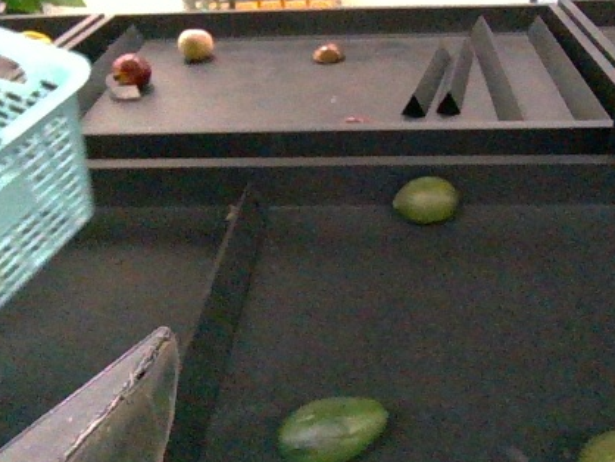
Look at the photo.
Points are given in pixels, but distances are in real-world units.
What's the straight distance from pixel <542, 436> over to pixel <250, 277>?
40.9 centimetres
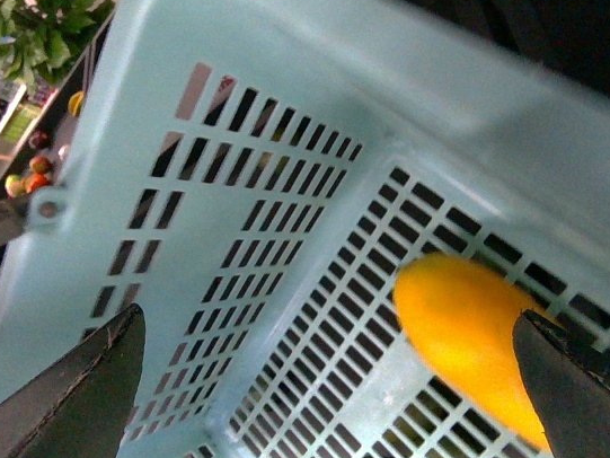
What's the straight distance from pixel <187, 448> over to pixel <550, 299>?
29.4 centimetres
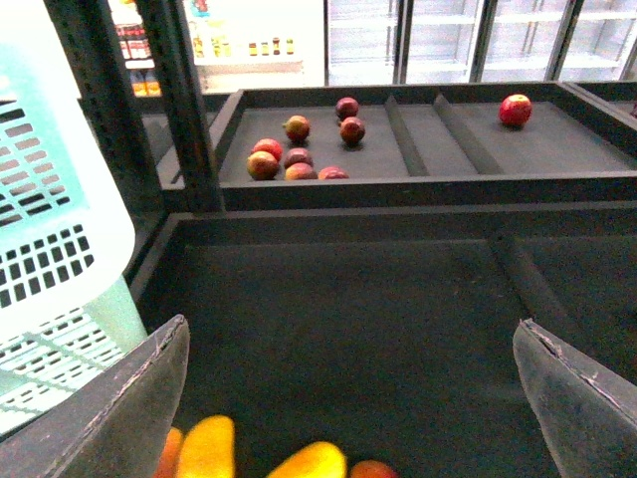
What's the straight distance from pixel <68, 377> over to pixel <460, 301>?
58.8 centimetres
